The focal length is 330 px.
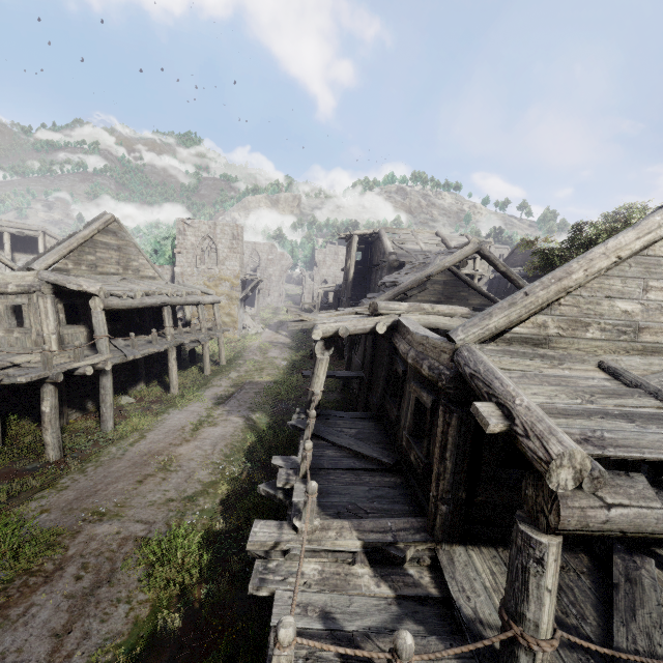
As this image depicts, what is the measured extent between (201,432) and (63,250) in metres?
9.47

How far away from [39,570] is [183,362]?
64.1ft

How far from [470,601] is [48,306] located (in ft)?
51.3

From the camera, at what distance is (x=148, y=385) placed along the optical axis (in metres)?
18.8

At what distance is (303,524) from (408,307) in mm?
7022

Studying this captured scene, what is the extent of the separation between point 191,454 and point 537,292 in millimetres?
10925

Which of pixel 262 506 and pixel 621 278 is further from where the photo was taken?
pixel 262 506

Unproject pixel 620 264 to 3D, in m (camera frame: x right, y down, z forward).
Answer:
(4.67, -1.08, 5.36)

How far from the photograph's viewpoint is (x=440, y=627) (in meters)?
4.13

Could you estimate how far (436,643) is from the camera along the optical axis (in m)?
3.88

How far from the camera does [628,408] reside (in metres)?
4.12

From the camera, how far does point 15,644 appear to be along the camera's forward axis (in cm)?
503

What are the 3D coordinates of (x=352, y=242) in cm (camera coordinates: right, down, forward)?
(173, -722, 2702)

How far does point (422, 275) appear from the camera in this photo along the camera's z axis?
1438 centimetres

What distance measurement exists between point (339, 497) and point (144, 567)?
4166 mm

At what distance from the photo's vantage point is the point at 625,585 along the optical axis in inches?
180

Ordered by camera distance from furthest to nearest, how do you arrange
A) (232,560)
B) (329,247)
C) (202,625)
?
(329,247) > (232,560) > (202,625)

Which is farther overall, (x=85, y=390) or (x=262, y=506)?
(x=85, y=390)

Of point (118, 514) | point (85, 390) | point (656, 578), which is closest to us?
point (656, 578)

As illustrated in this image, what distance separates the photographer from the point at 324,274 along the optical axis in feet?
189

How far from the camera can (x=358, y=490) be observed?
256 inches

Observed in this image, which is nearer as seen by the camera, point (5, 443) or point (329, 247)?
point (5, 443)

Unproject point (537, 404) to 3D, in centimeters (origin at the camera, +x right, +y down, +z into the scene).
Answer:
(251, 89, 404)
